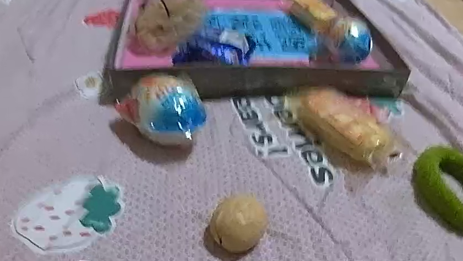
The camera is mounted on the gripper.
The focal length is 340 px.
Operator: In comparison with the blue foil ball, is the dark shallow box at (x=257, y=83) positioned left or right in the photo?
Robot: left
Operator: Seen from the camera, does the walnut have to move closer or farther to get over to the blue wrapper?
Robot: farther
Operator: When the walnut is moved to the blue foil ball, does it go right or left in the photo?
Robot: right
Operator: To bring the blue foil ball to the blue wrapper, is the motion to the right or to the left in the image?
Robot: left
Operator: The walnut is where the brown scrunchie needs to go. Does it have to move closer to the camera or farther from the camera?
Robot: closer
